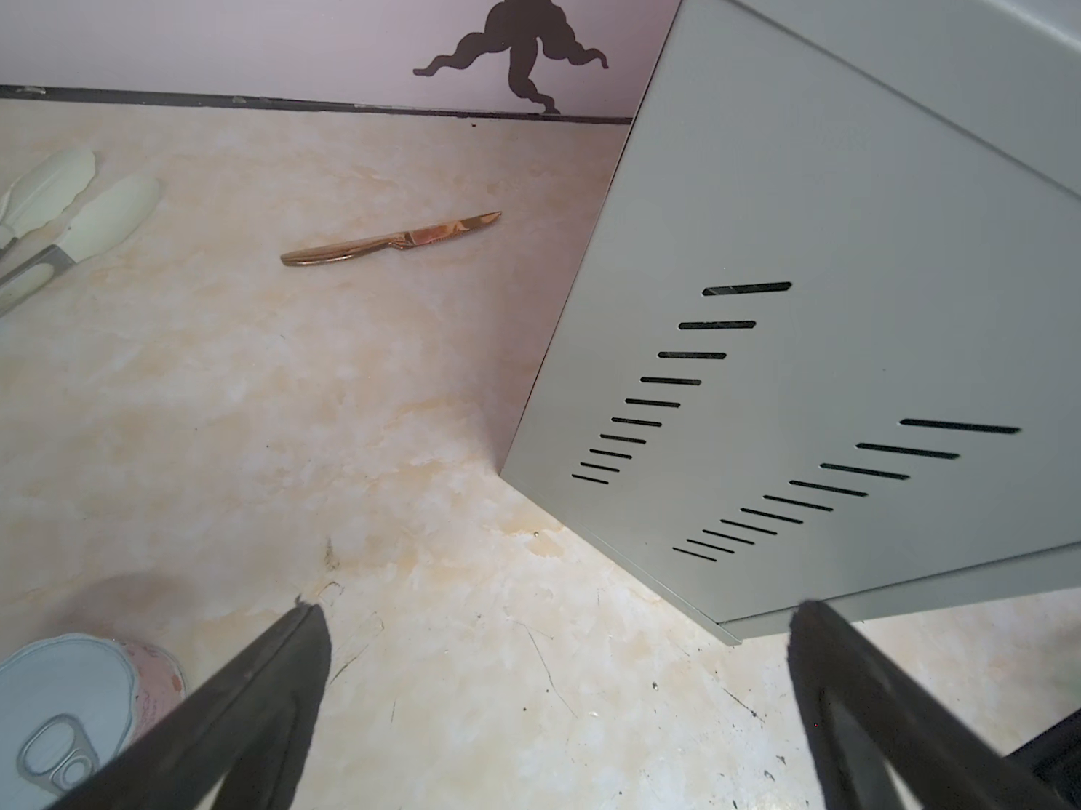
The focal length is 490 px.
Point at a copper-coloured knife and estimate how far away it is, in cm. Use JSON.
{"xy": [391, 241], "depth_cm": 47.1}
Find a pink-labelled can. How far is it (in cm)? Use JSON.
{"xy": [38, 720], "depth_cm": 21.9}
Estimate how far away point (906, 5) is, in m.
0.099
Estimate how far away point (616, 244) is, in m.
0.176
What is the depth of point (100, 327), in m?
0.371
